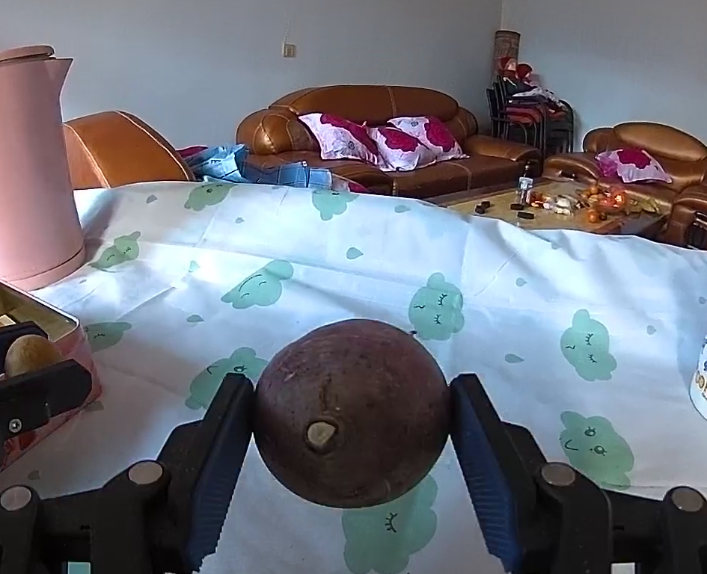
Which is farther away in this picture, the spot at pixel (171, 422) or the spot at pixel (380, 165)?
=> the spot at pixel (380, 165)
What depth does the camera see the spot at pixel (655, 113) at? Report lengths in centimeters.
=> 316cm
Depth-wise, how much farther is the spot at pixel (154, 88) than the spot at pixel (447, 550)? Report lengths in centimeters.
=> 207cm
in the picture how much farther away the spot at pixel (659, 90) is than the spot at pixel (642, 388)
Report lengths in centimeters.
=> 280cm
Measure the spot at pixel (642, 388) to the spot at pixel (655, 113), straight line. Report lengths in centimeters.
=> 409cm
